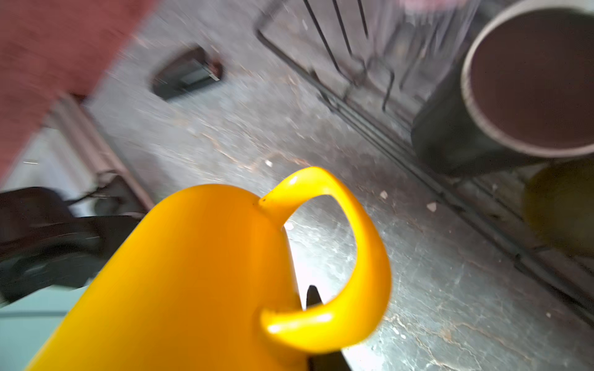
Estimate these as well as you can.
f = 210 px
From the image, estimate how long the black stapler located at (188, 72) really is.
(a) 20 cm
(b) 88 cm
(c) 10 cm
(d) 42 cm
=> c
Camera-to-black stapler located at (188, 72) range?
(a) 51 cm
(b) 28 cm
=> b
